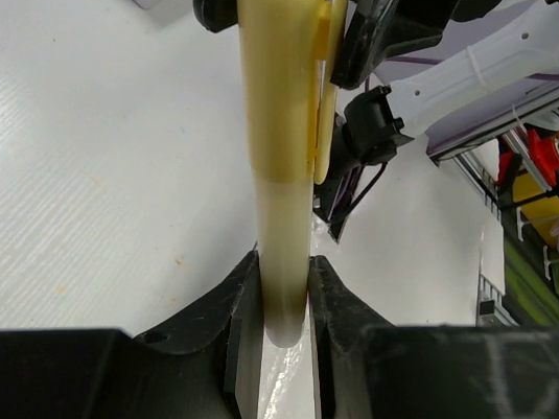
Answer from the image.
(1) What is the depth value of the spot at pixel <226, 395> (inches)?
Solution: About 2.1 in.
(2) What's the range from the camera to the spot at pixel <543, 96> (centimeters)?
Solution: Its depth is about 69.6 cm.
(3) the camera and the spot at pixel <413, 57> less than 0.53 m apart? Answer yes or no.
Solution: no
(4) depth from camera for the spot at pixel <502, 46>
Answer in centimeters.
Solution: 40.3 cm, roughly.
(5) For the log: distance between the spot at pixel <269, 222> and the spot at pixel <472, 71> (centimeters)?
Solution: 40.3 cm or so.
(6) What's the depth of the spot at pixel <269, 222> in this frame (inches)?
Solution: 4.4 in from the camera.
